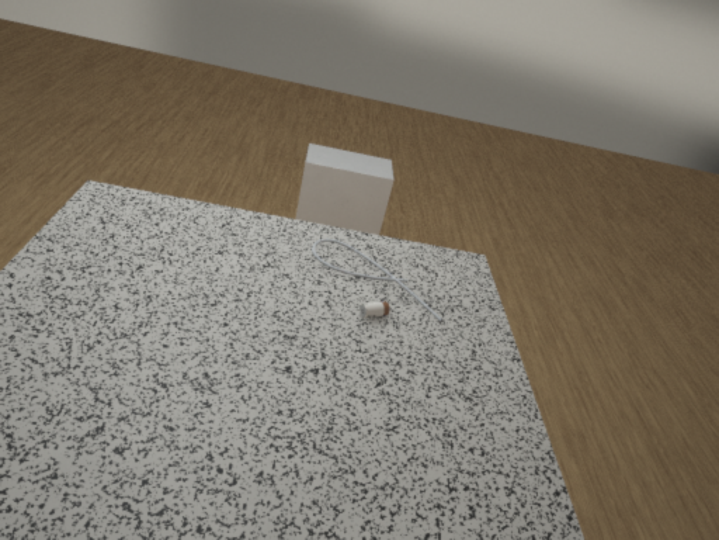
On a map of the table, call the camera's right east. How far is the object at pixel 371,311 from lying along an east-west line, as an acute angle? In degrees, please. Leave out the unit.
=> 24
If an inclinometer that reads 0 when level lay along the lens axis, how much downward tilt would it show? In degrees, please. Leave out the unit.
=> 33
